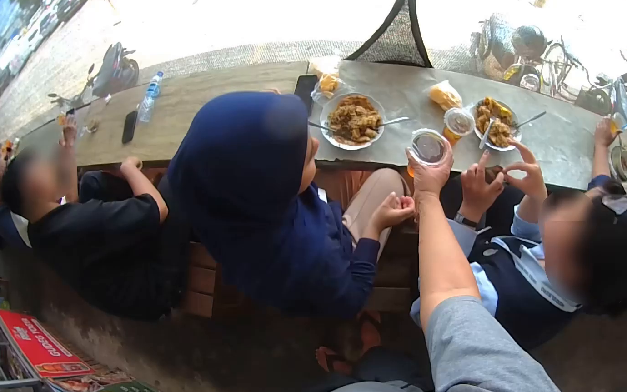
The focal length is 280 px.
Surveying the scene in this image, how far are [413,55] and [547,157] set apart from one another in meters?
0.627

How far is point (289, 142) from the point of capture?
0.352 meters

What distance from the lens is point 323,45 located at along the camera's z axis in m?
0.926

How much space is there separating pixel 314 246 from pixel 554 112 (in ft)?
3.581

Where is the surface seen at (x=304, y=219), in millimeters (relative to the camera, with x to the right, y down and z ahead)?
(-18, 43, 524)

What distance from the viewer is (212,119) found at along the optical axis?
34.8cm

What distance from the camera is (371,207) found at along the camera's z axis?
78.1 cm

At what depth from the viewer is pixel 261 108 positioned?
1.112 ft

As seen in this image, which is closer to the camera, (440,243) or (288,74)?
(440,243)

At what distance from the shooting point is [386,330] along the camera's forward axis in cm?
124.7

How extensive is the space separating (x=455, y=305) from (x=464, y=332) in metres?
0.072

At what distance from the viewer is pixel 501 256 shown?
54.1 cm

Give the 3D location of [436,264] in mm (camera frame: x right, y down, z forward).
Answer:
(208, 117, 434)

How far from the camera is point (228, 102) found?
343 millimetres

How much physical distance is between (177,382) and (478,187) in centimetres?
203.4

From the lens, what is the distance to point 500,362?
0.184m

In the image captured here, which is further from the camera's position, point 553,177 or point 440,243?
point 553,177

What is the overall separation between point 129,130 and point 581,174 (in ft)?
6.201

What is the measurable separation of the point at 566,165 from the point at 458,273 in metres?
0.801

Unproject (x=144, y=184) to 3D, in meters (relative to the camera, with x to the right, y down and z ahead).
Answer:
(-0.589, -0.050, 0.842)
